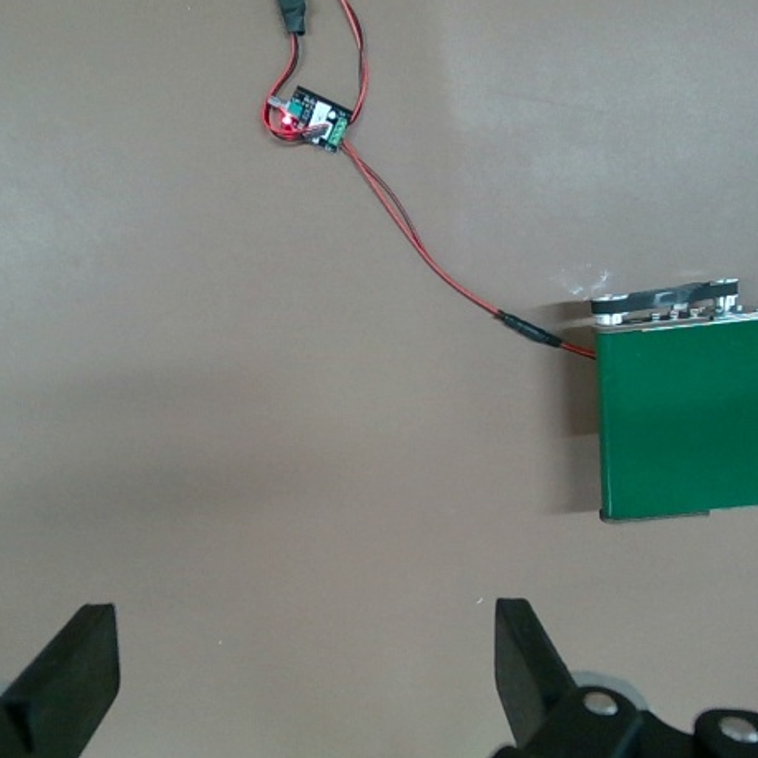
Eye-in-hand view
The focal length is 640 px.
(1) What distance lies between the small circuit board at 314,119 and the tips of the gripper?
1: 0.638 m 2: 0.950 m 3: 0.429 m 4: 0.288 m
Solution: 3
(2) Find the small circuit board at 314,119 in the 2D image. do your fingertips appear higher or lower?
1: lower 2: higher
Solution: 1
